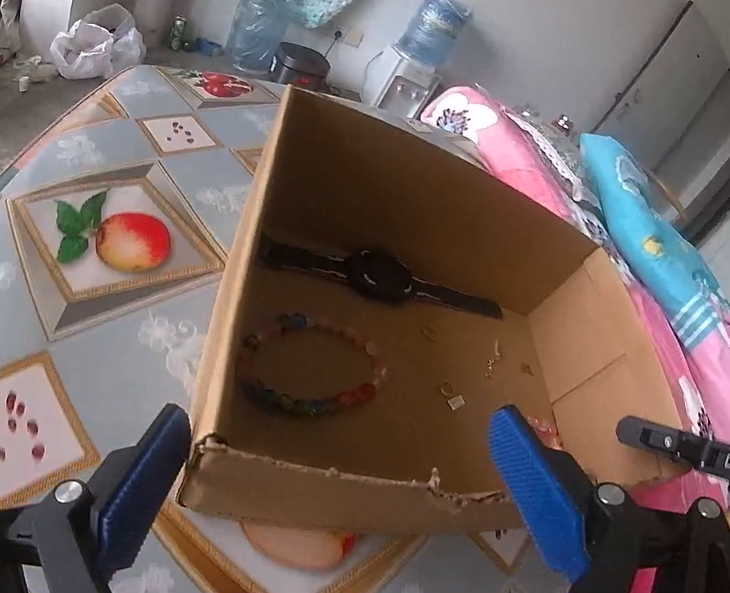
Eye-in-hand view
**Which would the camera see as farther away: the spot at x=511, y=563 or the spot at x=207, y=44?**
The spot at x=207, y=44

**Depth estimate for the fruit-patterned table at pixel x=15, y=285, please.**
~0.169 m

**Taking depth into account, what's the distance between the fruit-patterned table at pixel x=15, y=285 and the spot at x=333, y=170?**
~0.224 m

**From this vantage point, how far off is the spot at x=266, y=443?**
~0.193 m

**Determine whether the spot at x=184, y=339 or the spot at x=333, y=170 is closer to the camera.**
The spot at x=184, y=339

**Has the spot at x=621, y=359 got more than 0.6 m of space between it and the camera? (yes/no)**
No

